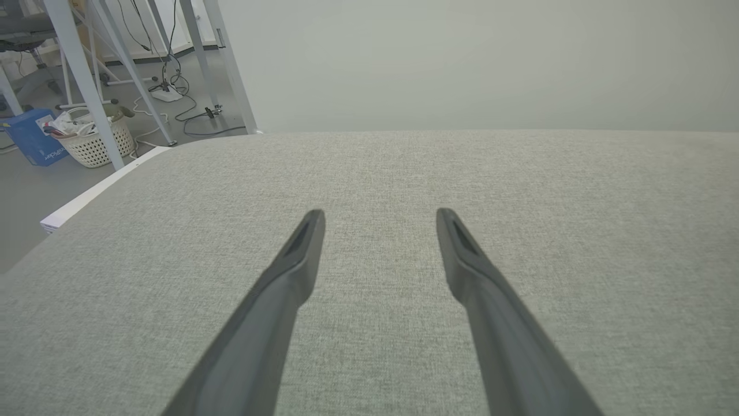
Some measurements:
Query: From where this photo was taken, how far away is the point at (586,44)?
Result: 0.454 m or so.
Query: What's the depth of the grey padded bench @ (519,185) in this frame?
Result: 0.243 m from the camera.
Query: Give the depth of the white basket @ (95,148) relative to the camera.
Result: I'd say 1.016 m.
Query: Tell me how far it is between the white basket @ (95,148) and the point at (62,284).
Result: 1.167 m
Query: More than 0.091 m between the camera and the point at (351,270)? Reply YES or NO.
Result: YES
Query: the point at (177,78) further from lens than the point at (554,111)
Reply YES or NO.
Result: YES
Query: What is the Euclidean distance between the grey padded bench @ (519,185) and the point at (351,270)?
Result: Just about 0.164 m.
